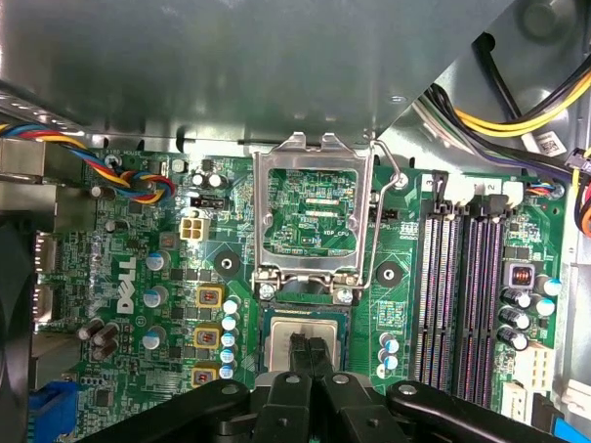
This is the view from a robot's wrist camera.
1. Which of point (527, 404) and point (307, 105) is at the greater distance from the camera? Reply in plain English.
Point (527, 404) is the more distant one.
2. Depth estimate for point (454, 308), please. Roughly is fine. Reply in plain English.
Point (454, 308) sits about 7 inches away.
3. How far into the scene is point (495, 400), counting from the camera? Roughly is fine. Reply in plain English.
Point (495, 400) sits about 7 inches away.
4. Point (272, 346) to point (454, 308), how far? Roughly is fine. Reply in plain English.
Around 3 inches.
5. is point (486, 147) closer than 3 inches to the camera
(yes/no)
No.
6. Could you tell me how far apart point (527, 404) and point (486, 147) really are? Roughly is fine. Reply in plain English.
The distance is about 5 inches.
